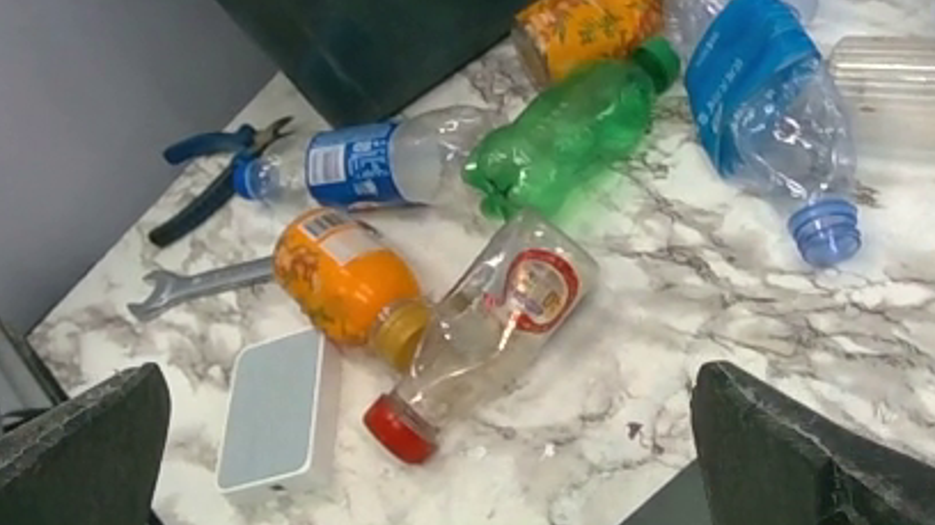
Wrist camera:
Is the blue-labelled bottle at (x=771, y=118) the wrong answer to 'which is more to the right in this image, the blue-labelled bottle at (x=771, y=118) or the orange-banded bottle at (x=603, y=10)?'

No

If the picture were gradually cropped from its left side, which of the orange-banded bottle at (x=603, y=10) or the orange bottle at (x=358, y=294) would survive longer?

The orange-banded bottle

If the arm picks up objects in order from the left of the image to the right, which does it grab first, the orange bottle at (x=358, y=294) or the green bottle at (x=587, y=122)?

The orange bottle

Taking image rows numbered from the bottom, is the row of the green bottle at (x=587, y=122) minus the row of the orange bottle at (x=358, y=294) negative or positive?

Positive

